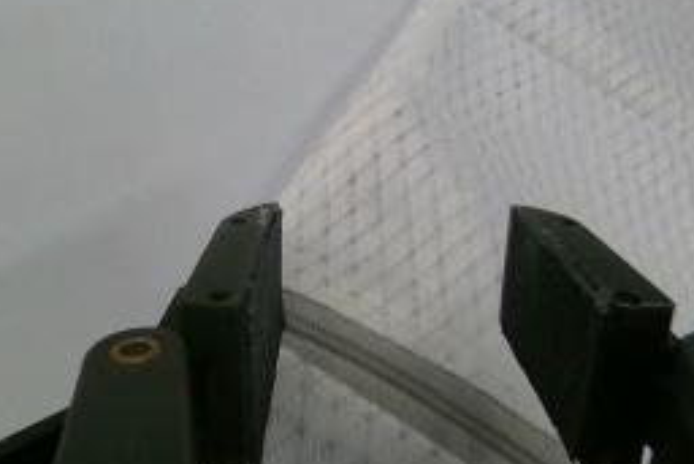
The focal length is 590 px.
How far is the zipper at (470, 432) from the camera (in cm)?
12.1
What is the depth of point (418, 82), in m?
0.17
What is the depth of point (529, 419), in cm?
12.0
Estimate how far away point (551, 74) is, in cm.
17.9
